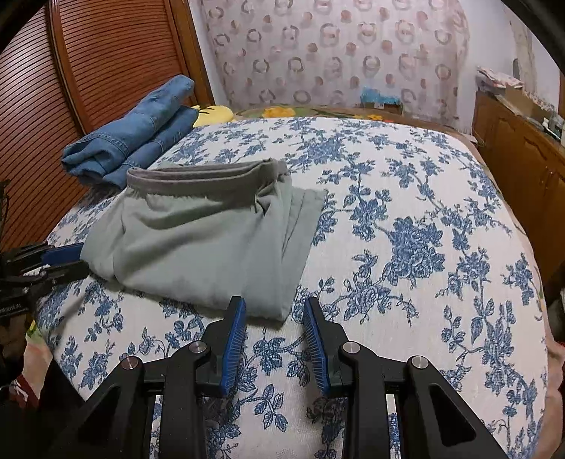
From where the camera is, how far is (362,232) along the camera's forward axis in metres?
0.16

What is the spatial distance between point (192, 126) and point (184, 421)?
0.49m

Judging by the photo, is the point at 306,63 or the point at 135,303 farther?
the point at 306,63

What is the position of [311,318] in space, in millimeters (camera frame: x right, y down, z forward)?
(13, 39, 100)

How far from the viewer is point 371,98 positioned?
1.53 meters

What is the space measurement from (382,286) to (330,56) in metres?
1.98

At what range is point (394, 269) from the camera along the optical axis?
137mm

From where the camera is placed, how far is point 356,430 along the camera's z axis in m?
0.04

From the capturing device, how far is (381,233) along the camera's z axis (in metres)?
0.16

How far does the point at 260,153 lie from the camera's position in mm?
274

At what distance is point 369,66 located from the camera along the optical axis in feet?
4.68

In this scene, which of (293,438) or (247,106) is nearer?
(293,438)

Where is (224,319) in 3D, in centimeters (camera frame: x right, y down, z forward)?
(-2.5, 3.9, 9.5)

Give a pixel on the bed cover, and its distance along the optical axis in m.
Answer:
(406,222), 0.164 m

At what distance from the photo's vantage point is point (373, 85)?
1.53m

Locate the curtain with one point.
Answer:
(332, 46)

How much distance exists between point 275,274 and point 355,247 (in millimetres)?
60

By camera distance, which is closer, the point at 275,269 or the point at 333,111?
the point at 275,269

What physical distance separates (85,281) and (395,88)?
206.9 cm

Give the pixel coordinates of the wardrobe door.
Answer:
(88,65)
